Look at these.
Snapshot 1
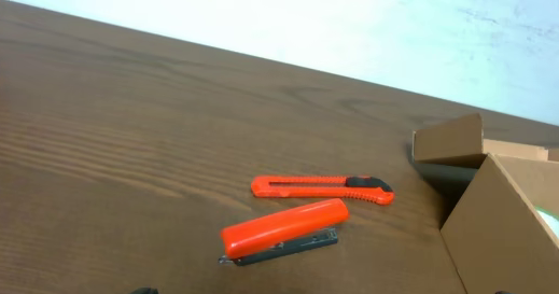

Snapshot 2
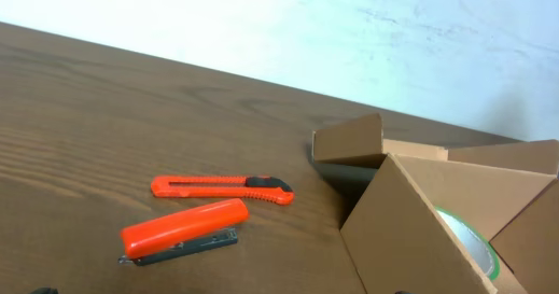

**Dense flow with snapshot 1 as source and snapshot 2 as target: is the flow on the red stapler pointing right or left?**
left

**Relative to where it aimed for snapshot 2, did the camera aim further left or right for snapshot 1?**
left

